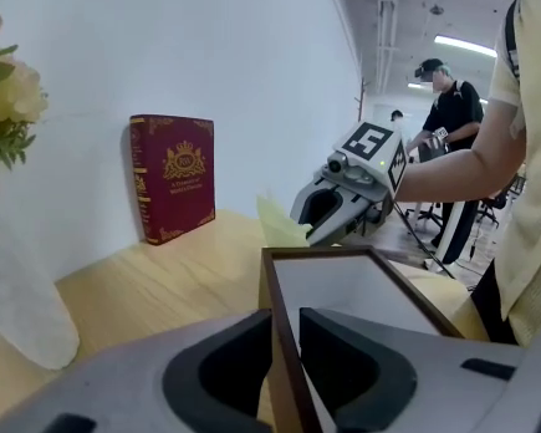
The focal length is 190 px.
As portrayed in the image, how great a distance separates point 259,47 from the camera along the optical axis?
0.45 metres

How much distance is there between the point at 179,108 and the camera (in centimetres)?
32.8

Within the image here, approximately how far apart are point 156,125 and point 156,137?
0.79 inches

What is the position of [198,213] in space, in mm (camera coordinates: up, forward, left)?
(7, 394, 156)

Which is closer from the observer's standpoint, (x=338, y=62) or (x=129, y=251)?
(x=129, y=251)

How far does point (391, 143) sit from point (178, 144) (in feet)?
1.09

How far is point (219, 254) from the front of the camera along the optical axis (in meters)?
0.32

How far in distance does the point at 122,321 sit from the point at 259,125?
58.2 cm

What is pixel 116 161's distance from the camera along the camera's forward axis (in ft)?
0.85

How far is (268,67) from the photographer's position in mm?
513

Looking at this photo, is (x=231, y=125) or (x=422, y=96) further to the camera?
(x=422, y=96)

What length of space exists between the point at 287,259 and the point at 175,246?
0.26 metres

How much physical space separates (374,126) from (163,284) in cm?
36.0

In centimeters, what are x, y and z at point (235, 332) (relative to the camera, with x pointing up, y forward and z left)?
(-5.1, 7.4, 1.6)

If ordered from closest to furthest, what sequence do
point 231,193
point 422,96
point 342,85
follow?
point 231,193, point 342,85, point 422,96

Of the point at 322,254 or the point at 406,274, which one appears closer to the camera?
the point at 322,254

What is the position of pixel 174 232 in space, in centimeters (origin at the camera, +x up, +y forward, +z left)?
(-3.0, 34.8, 18.8)

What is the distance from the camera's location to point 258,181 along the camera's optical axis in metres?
0.63

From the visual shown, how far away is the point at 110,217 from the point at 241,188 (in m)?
0.36

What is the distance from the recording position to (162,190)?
30.6 cm

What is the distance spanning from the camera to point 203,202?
1.310 ft

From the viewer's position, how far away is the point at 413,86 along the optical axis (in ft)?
10.22

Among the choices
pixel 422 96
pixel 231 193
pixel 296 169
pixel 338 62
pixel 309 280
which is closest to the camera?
pixel 309 280
